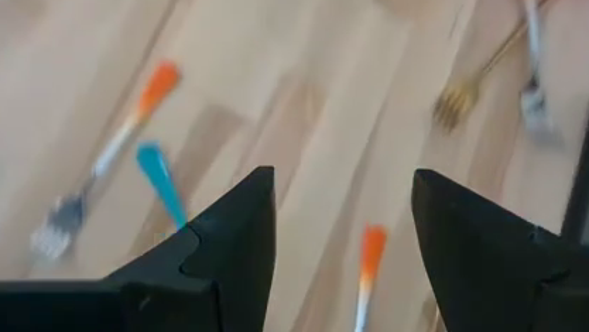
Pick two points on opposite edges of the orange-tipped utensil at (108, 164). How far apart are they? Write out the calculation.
Physical size ≈ 16.3 cm
Endpoints: (39, 258), (178, 71)
Size in pixels = √((178 − 39)² + (258 − 71)²) = 233 px
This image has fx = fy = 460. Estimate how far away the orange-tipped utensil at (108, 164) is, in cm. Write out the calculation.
Distance = focal length × physical size / size in pixels = 460 × 16.3 / 233 = 32.2 cm
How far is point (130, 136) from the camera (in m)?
0.340
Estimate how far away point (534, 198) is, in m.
0.393
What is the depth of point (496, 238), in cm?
7.1
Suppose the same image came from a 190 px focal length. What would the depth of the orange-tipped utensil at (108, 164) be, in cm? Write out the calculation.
Distance = focal length × physical size / size in pixels = 190 × 16.3 / 233 = 13.3 cm
